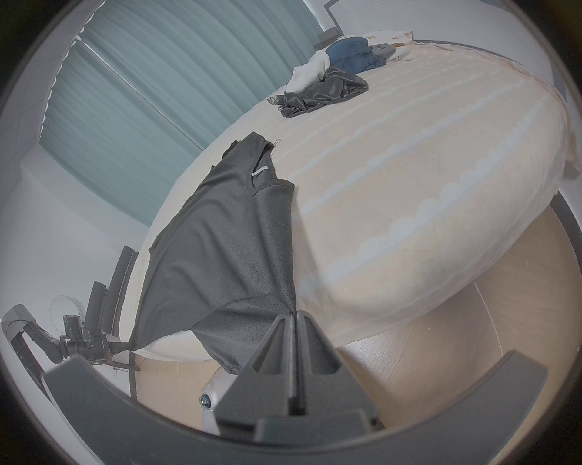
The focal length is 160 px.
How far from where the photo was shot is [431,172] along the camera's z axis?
0.354ft

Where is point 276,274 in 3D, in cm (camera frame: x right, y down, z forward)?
(-1.2, 3.6, 13.2)

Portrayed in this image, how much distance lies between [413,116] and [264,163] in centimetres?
25.2

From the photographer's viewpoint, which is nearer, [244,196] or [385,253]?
[385,253]

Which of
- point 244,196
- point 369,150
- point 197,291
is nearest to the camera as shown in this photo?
point 369,150

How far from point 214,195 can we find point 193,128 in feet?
5.290

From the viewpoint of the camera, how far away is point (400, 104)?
0.566 ft

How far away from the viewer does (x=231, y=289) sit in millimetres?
159

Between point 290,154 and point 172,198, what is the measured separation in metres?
0.975

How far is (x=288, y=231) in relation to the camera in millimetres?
158

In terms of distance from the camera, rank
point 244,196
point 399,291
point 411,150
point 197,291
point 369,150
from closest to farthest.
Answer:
point 399,291 < point 411,150 < point 369,150 < point 197,291 < point 244,196

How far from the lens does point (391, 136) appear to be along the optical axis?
15.3cm

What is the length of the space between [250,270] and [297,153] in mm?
201

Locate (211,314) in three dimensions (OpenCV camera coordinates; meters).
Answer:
(-0.094, 0.096, 0.162)

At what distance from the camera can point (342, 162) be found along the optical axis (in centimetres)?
17.7

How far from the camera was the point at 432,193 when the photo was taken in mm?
101

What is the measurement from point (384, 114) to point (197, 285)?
1.217ft

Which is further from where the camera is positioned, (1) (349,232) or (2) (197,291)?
(2) (197,291)

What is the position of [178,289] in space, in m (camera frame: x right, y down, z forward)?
(-0.187, 0.095, 0.221)

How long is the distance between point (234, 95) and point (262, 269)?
1.727 meters

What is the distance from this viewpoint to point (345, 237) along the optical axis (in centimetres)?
13.1

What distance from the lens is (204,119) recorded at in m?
1.231

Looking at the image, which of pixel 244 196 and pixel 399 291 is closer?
pixel 399 291
